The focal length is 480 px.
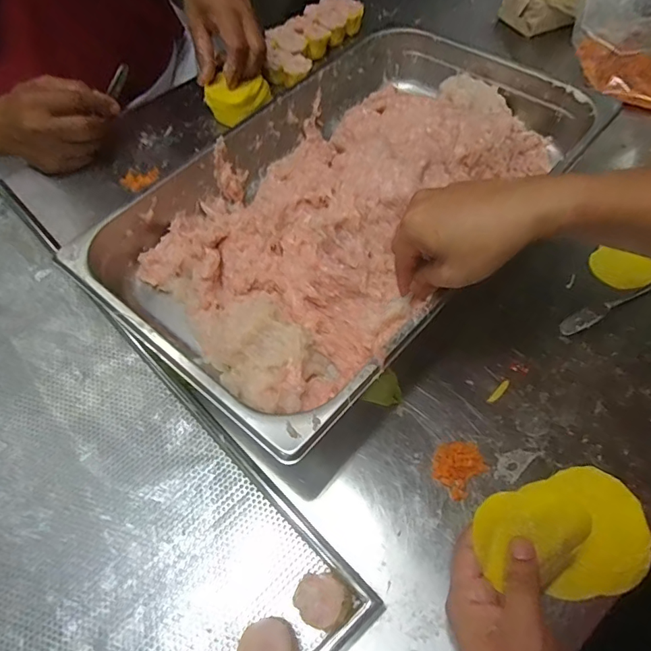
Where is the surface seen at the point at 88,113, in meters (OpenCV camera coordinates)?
(-0.282, -0.248, 0.614)

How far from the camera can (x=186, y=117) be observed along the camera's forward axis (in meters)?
0.702

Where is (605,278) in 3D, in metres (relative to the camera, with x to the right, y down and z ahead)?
(0.289, -0.047, 0.485)

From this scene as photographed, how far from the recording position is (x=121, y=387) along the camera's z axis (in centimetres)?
45.5

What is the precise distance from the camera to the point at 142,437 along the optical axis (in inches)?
16.71

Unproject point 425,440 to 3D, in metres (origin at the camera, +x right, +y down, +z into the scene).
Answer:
(0.089, 0.103, 0.408)

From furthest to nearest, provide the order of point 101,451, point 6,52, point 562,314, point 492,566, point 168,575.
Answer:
point 6,52 → point 562,314 → point 101,451 → point 168,575 → point 492,566

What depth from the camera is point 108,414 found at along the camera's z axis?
1.450ft

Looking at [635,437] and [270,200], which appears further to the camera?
[270,200]

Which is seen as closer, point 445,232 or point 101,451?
point 445,232

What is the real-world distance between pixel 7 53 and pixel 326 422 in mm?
694

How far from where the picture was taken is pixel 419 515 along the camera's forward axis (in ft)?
1.221

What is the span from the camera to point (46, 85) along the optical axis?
62.0 cm

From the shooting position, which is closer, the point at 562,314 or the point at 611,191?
the point at 611,191

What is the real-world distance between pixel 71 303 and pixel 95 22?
1.383ft

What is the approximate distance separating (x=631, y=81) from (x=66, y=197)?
0.750 meters

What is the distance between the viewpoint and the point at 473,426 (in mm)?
410

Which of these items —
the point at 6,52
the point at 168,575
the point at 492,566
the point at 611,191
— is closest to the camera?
the point at 492,566

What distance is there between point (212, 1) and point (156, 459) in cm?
53.4

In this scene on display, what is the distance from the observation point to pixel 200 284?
1.623 ft

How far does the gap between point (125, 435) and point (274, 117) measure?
1.288 feet

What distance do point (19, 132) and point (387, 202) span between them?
1.500 ft

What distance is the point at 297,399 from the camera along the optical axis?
1.332 feet
